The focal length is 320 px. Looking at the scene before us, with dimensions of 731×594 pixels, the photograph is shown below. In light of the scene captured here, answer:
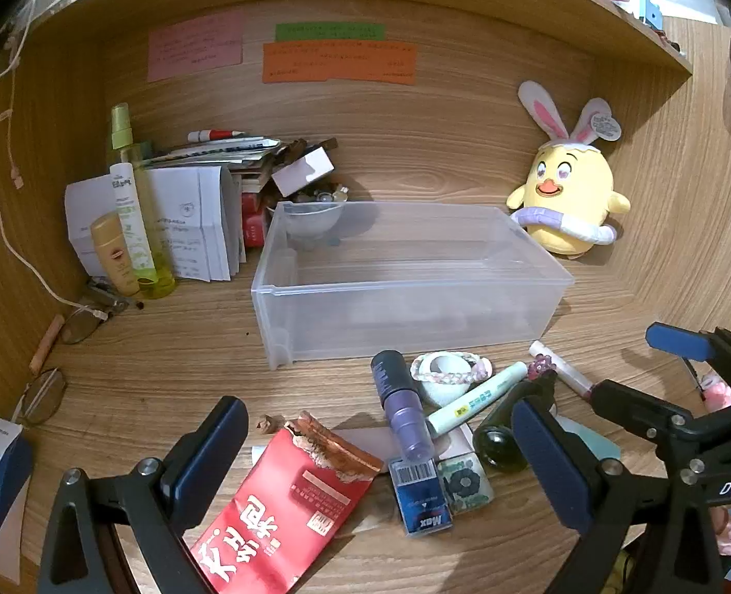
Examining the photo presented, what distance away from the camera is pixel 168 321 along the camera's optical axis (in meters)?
0.281

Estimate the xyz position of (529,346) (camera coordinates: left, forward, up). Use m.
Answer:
(-0.155, 0.271, -0.046)

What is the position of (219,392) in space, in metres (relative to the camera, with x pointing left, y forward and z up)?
(0.114, 0.220, -0.073)

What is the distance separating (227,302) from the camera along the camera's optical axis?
1.012 ft

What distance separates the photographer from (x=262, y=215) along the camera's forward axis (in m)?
0.363

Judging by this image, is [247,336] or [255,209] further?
[255,209]

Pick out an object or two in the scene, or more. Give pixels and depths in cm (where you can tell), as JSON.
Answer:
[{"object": "purple bottle", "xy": [404, 408], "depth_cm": 18.3}, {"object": "spray bottle", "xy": [131, 195], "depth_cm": 23.9}, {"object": "yellow plush chick", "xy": [565, 203], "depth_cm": 35.7}, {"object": "red snack packet", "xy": [287, 523], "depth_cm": 12.5}, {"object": "clear plastic bin", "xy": [406, 320]}]

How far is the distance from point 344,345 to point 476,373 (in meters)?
0.102

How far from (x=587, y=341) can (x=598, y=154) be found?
11.04 inches

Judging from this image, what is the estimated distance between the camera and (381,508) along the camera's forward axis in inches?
5.83

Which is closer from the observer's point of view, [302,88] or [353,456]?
[353,456]

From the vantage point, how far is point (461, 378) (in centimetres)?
20.5

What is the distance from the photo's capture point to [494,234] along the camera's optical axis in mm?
359

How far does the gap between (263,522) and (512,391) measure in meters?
0.174

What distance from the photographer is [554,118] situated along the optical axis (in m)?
0.370

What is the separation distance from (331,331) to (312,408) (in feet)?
0.191

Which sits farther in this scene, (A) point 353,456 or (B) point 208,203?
(B) point 208,203

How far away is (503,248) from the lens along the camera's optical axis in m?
0.342
